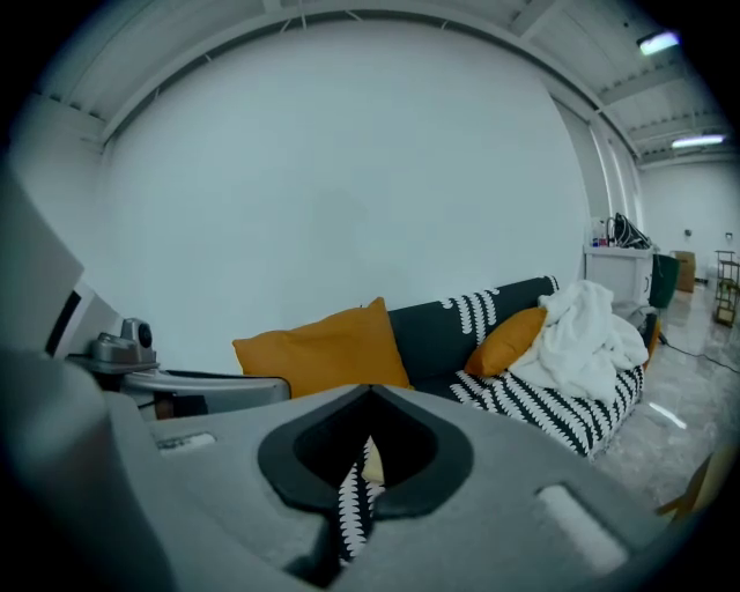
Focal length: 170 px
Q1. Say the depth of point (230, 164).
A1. roughly 55.2 cm

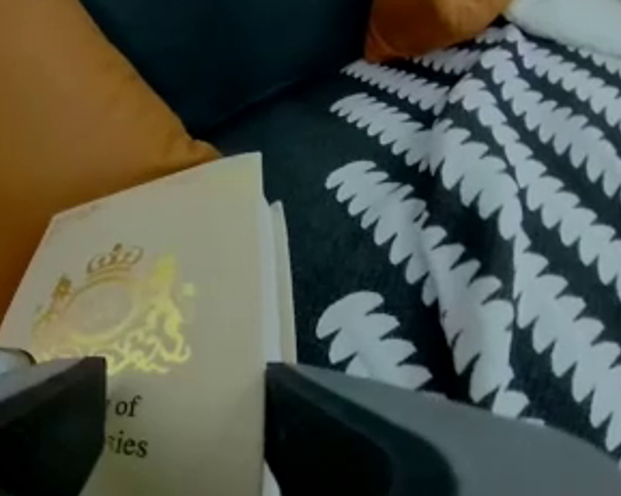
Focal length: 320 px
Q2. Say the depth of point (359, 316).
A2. roughly 19.5 cm

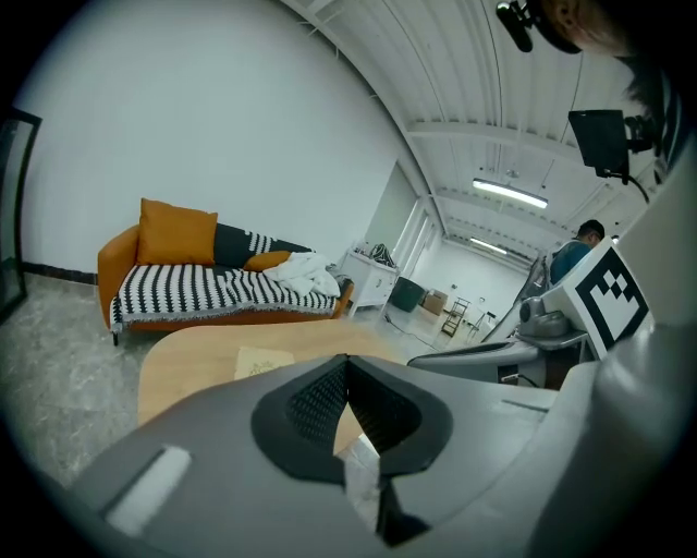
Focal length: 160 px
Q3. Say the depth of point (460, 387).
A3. roughly 5.2 cm

